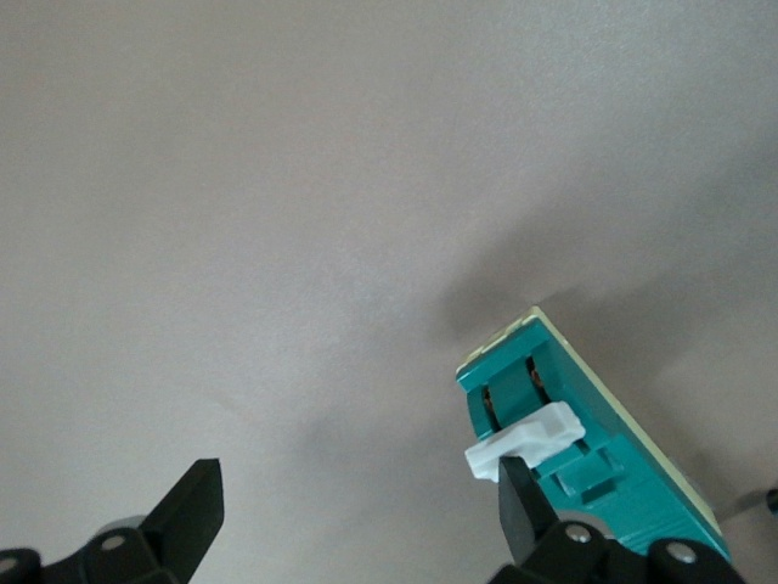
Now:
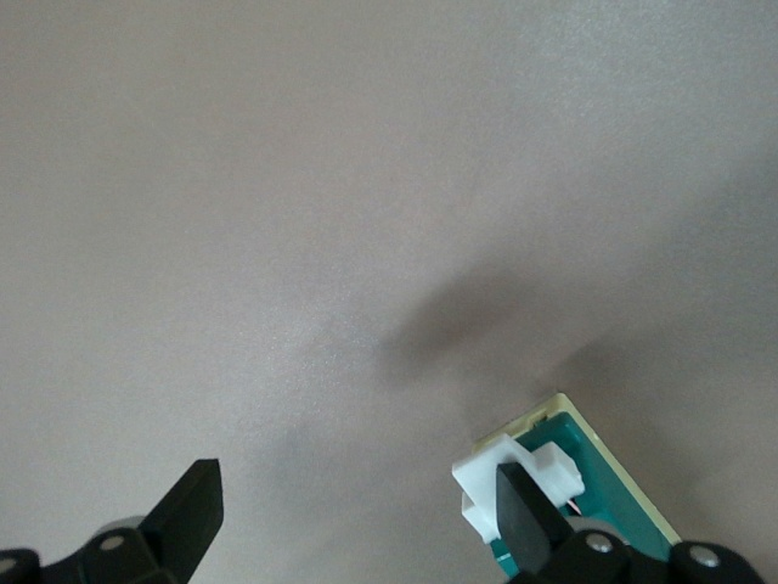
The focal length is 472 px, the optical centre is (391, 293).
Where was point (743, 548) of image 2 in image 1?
[694, 432]
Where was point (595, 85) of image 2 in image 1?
[553, 30]
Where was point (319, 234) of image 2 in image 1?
[320, 178]
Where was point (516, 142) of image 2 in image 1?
[487, 85]
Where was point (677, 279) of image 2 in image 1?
[630, 198]
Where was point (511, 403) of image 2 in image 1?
[492, 319]
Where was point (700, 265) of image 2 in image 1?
[649, 184]
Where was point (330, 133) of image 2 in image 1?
[326, 87]
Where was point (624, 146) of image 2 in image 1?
[580, 83]
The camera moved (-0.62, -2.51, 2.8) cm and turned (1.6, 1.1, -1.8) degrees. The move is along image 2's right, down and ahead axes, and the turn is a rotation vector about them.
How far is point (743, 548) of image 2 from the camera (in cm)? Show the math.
Same point in image 1: (694, 432)
Lens distortion: small
With the camera's turn undone = (694, 432) rotated by (-1.6, -1.1, 1.8) degrees = (679, 454)
Disparity in y = 454 - 548 = -94 px
Pixels from centre = 454 - 293 = 161 px
Depth = (focal length · move down - pixels from centre · move ahead) / disparity = (472 · (-2.51) - 161 · 2.8) / (-94) = (-1184.72 - 450.8) / (-94) = -1635.52 / (-94) = 17.4 cm
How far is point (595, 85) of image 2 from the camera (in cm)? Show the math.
Same point in image 1: (553, 30)
Lens distortion: small
With the camera's turn undone = (553, 30) rotated by (-1.6, -1.1, 1.8) degrees = (548, 54)
Disparity in x = 548 - 595 = -47 px
Pixels from centre = 548 - 391 = 157 px
Depth = (focal length · move right - pixels from centre · move ahead) / disparity = (472 · (-0.62) - 157 · 2.8) / (-47) = (-292.64 - 439.6) / (-47) = -732.24 / (-47) = 15.6 cm
